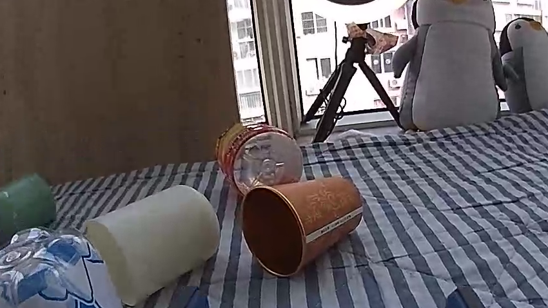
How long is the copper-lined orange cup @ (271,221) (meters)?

0.098 meters

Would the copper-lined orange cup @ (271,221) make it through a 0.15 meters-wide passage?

yes

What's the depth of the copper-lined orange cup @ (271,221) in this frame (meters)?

0.325 meters

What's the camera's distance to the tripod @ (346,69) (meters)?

0.600 meters

